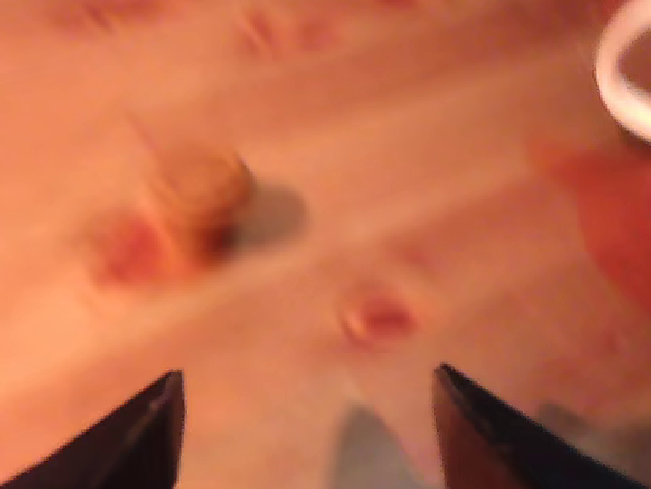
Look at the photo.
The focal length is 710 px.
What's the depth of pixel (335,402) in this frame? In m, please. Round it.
Approximately 0.20 meters.

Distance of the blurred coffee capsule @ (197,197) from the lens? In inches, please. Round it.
Estimated at 8 inches.

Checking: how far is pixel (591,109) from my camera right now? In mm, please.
Roughly 297 millimeters.

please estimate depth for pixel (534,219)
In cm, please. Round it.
It's about 26 centimeters away.

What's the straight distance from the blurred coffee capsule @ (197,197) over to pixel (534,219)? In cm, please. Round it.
Roughly 12 centimeters.

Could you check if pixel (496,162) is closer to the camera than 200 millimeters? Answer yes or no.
no

